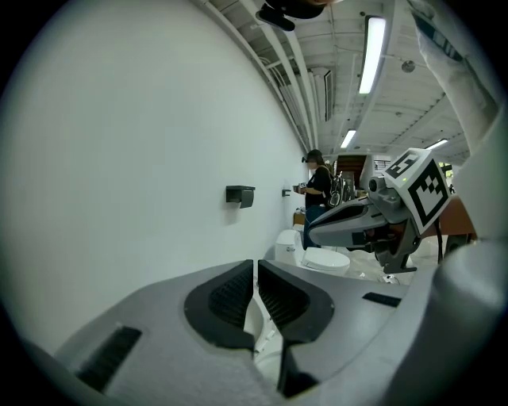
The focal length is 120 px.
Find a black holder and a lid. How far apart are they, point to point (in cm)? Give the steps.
Black holder: at (242, 195), depth ≈ 66.9 cm
Lid: at (316, 258), depth ≈ 98.7 cm
Gap in the image plane ≈ 86.6 cm
Depth gap = 98.7 − 66.9 = 31.8 cm
Total distance = √(gap in the image plane² + depth gap²) = √(86.6² + 31.8²) = 92.3 cm
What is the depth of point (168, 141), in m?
0.390
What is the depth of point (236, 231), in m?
0.799
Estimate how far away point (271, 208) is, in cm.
131.1
